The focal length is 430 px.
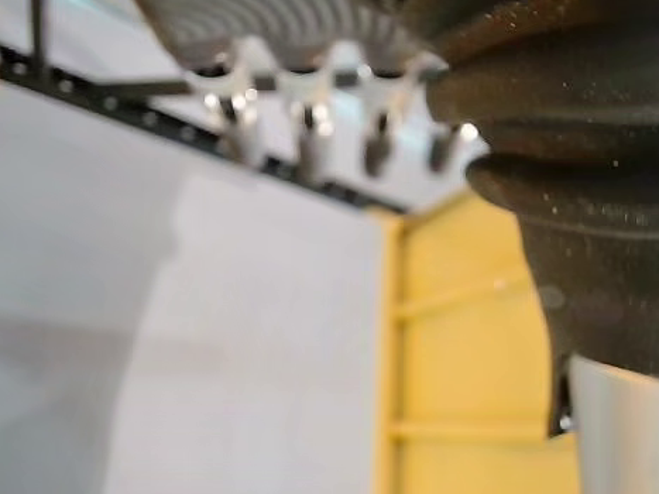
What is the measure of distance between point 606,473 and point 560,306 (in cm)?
2.5

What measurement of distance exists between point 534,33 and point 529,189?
2.1 centimetres

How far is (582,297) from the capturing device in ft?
0.217

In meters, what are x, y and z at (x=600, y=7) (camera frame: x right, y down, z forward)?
(0.030, -0.026, 0.048)

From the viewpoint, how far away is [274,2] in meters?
0.093

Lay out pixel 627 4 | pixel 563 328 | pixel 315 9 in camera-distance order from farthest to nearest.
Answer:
pixel 315 9, pixel 563 328, pixel 627 4

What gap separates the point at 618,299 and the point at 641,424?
18mm

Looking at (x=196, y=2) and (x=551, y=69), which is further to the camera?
(x=196, y=2)

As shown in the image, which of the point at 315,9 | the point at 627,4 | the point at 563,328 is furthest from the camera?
the point at 315,9

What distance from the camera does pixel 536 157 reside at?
6.4 centimetres

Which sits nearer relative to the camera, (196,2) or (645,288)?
(645,288)

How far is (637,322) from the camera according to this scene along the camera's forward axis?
0.203 feet

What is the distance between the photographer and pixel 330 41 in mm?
108

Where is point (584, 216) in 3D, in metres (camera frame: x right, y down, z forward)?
(0.034, -0.004, 0.058)

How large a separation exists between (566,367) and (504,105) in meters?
0.045

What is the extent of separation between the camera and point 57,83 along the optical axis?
1.972 feet

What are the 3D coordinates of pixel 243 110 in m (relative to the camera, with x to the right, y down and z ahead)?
(-0.031, -0.049, 0.156)

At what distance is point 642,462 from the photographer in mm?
60

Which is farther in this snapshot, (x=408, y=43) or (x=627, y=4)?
(x=408, y=43)

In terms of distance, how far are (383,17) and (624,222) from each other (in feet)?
0.207

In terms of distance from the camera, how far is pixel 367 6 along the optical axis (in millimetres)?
79

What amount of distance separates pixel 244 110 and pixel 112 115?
0.573m

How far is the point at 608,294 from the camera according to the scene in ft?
0.208
